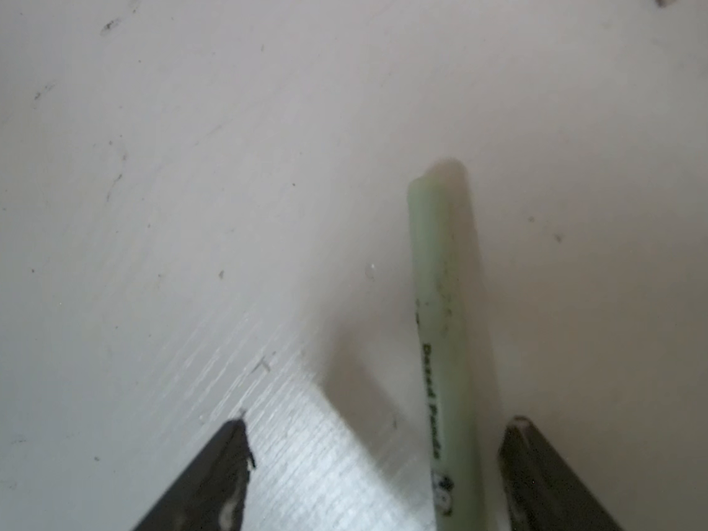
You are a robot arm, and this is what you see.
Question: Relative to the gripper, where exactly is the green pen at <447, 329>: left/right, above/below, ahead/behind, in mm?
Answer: Right 18 mm, up 19 mm, forward 15 mm.

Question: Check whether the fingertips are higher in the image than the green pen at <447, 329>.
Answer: No.

